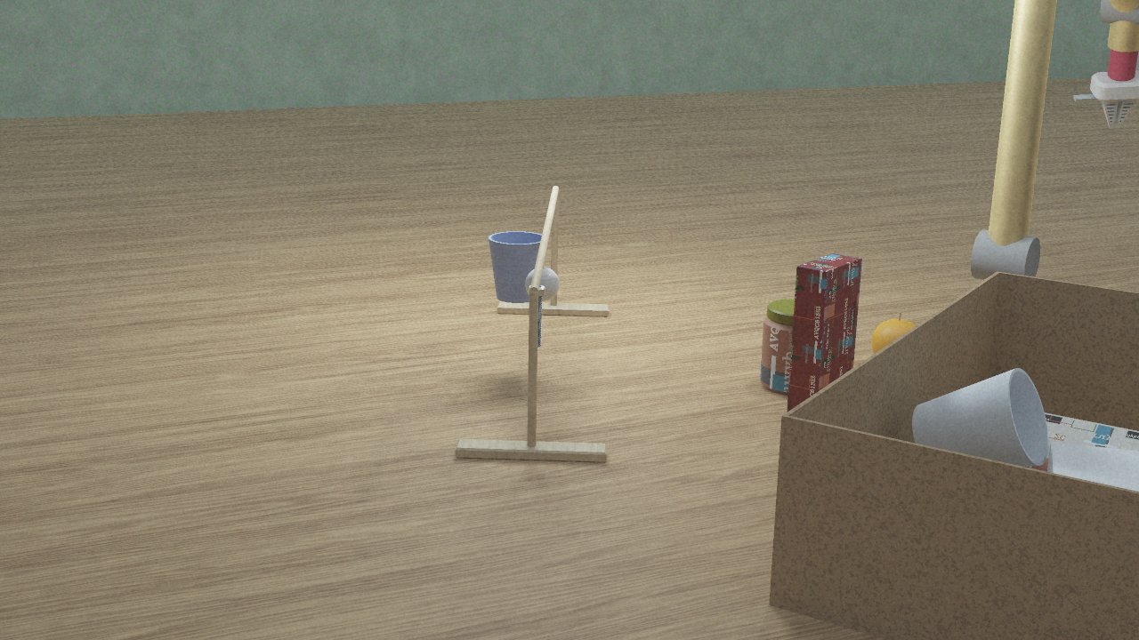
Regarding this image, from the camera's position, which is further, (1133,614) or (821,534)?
(821,534)

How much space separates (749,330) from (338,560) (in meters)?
0.882

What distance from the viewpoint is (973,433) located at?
1.311 metres

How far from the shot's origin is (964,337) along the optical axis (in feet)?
5.133

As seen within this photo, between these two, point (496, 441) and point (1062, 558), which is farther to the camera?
point (496, 441)

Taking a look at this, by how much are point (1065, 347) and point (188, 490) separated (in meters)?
0.973

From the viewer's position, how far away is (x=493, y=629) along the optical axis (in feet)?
3.796

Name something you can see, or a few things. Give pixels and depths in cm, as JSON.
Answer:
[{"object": "box", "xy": [823, 324], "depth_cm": 157.7}]

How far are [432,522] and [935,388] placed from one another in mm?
550

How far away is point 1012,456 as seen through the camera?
4.269ft

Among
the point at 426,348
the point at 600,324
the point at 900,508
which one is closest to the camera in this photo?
the point at 900,508

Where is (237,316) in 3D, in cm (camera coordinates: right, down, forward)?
(-46.8, -0.6, 201.2)

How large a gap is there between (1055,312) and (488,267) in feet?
3.206

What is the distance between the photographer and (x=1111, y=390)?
160.6 centimetres

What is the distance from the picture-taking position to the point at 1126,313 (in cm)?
157.8

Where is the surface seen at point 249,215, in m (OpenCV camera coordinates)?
(-0.594, -0.194, 2.654)

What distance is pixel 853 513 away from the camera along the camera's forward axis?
3.759 ft

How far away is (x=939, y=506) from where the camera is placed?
110.5 cm
